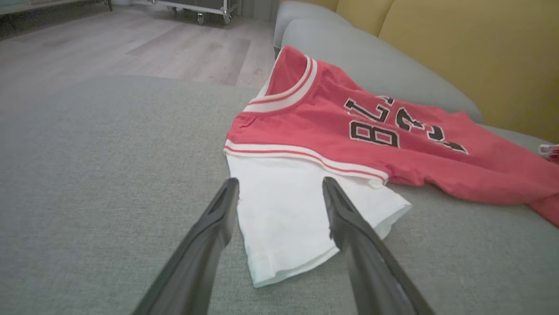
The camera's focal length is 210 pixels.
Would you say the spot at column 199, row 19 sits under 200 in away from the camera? Yes.
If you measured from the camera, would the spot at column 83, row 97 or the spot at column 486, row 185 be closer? spot at column 486, row 185
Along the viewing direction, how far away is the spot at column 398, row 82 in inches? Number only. 23.5
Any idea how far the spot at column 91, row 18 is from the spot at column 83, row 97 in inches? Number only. 92.4
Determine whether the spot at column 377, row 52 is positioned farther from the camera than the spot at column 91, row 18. No.
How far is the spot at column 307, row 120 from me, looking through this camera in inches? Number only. 10.3
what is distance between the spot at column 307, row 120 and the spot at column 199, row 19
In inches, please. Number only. 97.2
